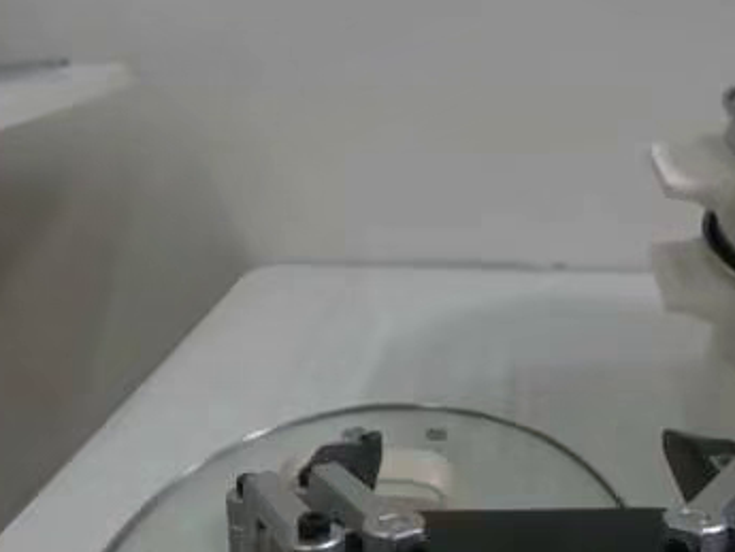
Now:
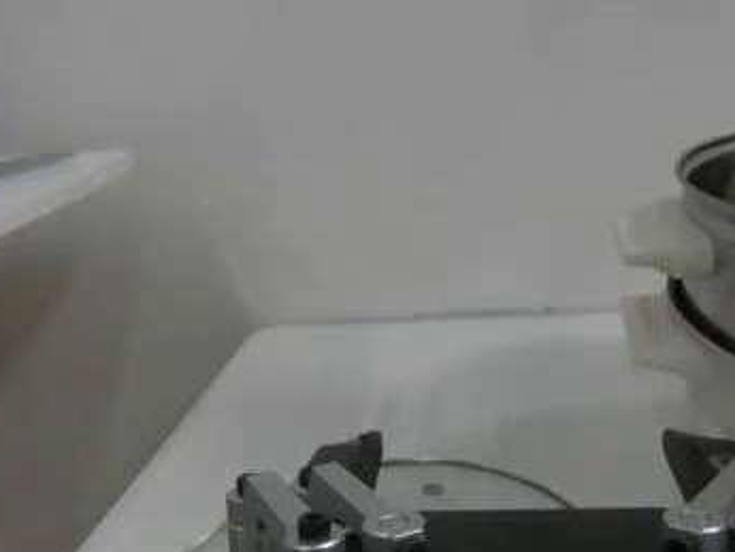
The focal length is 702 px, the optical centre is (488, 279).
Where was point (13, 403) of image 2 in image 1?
out of view
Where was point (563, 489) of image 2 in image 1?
[576, 444]
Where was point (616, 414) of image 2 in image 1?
[627, 371]
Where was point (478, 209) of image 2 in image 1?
[491, 154]
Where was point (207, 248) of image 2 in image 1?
[205, 178]
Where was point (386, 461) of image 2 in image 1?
[384, 403]
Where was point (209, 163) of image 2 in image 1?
[212, 87]
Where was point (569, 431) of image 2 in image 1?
[578, 385]
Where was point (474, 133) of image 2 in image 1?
[492, 71]
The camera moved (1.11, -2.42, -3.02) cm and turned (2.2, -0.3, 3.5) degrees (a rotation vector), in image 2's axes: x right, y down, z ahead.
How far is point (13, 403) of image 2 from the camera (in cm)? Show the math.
In image 1: out of view, so can't triangulate
Estimated depth ≈ 81.5 cm
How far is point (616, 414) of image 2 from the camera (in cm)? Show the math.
In image 1: (627, 371)
Lens distortion: small
Corrected for the turn = (627, 371) rotated by (-2.2, 0.3, -3.5) degrees = (638, 390)
Disparity in y = 390 − 414 = -24 px
Pixels from centre = 390 − 279 = 111 px
Depth = (focal length × move down − pixels from centre × move ahead) ÷ disparity = (702 × (-2.42) − 111 × (-3.02)) ÷ (-24) = (-1698.84 − (-335.22)) ÷ (-24) = -1363.62 ÷ (-24) = 56.8 cm
